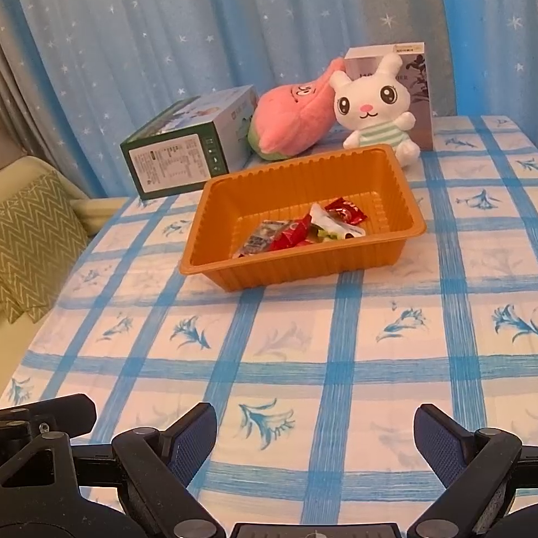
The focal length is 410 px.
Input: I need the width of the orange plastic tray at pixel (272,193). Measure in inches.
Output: 11 inches.
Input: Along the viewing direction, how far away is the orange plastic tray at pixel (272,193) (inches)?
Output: 23 inches.
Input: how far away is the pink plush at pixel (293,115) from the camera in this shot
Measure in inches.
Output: 26 inches.
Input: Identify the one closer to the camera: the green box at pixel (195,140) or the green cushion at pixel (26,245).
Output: The green box.
